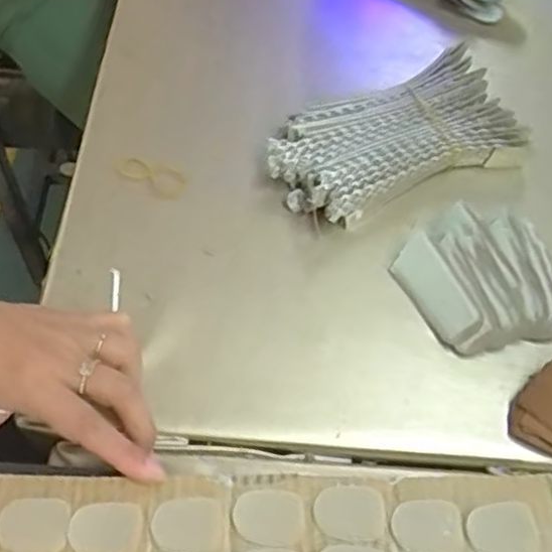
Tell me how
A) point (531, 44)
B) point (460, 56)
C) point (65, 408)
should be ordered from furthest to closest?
point (531, 44), point (460, 56), point (65, 408)

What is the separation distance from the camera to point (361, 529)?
0.337 m

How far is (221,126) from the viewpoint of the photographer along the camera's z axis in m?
0.510

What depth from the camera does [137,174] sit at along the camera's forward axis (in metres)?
0.470

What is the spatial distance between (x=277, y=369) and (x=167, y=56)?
0.298 meters

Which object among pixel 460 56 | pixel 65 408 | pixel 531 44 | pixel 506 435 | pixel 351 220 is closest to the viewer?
pixel 65 408

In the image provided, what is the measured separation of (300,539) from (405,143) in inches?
10.37

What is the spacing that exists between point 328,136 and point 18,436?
27.1 cm

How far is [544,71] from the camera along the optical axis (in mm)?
550

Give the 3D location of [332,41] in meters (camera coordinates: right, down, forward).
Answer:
(0.046, -0.191, 0.564)

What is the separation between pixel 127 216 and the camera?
0.450 meters

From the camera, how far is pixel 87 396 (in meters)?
0.349

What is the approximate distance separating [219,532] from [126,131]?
293 millimetres

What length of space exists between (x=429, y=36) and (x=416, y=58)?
0.027 m

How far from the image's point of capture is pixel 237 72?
56.0cm

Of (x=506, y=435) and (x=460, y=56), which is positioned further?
(x=460, y=56)

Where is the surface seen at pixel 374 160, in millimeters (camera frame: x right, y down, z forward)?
(64, -76, 455)

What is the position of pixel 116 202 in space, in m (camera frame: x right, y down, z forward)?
(-0.106, -0.048, 0.452)

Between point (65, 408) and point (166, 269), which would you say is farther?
point (166, 269)

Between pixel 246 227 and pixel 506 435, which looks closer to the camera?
pixel 506 435

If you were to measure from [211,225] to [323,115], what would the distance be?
0.110 meters

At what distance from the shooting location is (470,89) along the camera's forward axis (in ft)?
1.622

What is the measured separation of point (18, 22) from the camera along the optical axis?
29.42 inches
